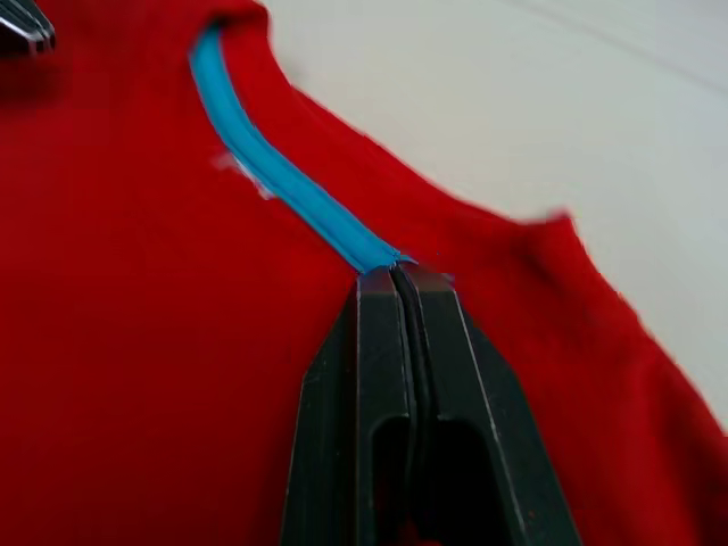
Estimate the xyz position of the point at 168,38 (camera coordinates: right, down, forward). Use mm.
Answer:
(-60, -70, 134)

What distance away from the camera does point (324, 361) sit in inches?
2.60

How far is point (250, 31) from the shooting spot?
0.14 metres

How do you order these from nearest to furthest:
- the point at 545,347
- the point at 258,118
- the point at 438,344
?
the point at 438,344 → the point at 545,347 → the point at 258,118

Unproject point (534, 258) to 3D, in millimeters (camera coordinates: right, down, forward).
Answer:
(36, -2, 96)

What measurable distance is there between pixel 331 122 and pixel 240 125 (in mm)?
26

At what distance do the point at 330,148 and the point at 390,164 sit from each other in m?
0.02

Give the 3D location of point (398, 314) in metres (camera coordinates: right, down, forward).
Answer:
(0.005, 0.007, 0.069)

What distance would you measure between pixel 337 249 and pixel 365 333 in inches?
1.72

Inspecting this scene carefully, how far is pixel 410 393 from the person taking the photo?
58 mm

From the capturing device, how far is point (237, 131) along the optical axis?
12.1cm

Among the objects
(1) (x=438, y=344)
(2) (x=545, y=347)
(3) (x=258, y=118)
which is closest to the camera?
(1) (x=438, y=344)

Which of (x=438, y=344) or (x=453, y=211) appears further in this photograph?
(x=453, y=211)

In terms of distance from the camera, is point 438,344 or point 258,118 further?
point 258,118

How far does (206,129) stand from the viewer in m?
0.12

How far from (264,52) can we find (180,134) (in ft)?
0.14

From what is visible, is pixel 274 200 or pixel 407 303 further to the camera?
pixel 274 200

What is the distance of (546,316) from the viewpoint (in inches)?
3.52

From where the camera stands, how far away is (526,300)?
0.09 m

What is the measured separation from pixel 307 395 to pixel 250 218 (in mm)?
59

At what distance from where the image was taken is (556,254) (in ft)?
0.31

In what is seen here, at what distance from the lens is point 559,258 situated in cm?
9.3
